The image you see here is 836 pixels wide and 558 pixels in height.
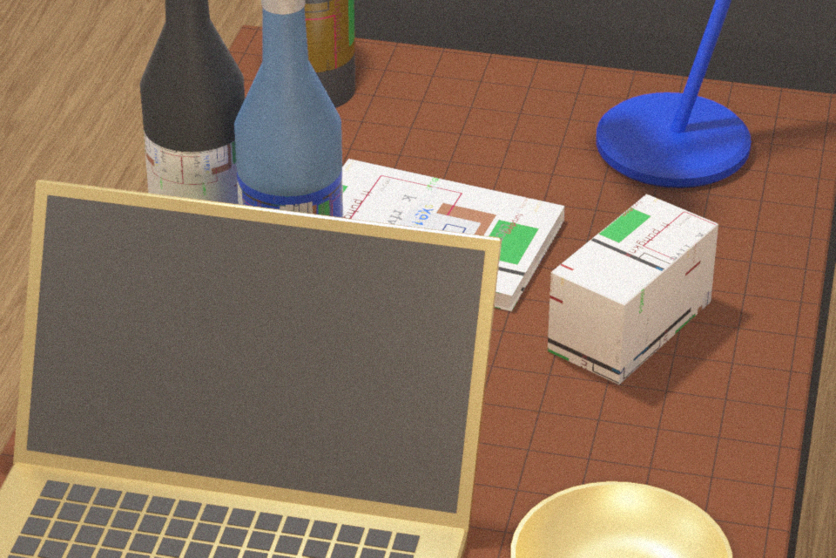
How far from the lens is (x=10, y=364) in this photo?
2.977 metres

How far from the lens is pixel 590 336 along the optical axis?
1664 millimetres

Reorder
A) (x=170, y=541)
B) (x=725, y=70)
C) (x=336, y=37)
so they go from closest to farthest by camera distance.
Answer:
(x=170, y=541)
(x=336, y=37)
(x=725, y=70)

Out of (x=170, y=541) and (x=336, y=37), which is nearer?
(x=170, y=541)

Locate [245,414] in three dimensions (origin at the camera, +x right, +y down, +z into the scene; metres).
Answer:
(-0.118, 0.092, 1.547)

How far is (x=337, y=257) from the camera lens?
152.2 centimetres

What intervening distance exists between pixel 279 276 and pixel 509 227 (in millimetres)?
323

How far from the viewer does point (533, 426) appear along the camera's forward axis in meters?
1.633

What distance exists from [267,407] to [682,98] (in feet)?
1.758

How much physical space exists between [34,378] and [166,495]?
0.124 m

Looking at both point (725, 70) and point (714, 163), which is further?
point (725, 70)

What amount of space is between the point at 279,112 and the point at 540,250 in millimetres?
307

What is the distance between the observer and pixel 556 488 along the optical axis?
1.579 meters

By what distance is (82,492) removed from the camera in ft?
5.105

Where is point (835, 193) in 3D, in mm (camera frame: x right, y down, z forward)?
(345, -71, 1875)

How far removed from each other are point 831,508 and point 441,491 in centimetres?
132.8

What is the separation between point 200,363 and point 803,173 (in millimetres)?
601

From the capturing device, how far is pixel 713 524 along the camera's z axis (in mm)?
1509

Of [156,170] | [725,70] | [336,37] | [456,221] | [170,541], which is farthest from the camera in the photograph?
[725,70]

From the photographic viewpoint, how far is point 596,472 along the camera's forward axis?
1.593m

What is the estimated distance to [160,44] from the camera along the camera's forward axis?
1625 millimetres

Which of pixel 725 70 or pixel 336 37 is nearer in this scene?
pixel 336 37

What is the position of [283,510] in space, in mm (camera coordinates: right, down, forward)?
(-92, 157, 1543)
